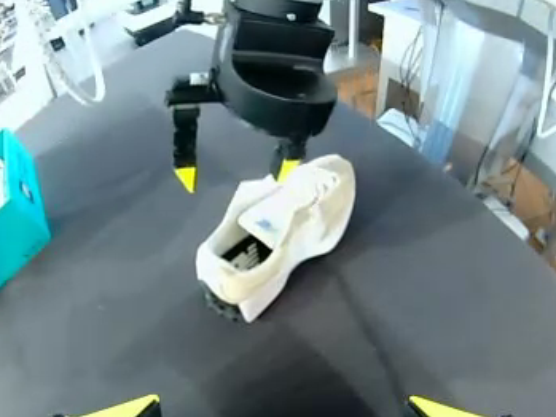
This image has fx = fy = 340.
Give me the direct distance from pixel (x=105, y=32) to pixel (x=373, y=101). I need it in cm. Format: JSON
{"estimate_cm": 362.5}

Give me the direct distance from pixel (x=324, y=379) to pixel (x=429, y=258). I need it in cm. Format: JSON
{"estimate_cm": 23.4}

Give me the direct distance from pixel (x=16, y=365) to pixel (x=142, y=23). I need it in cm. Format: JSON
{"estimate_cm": 330.7}

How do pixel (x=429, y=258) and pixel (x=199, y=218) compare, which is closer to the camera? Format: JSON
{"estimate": "pixel (x=429, y=258)"}

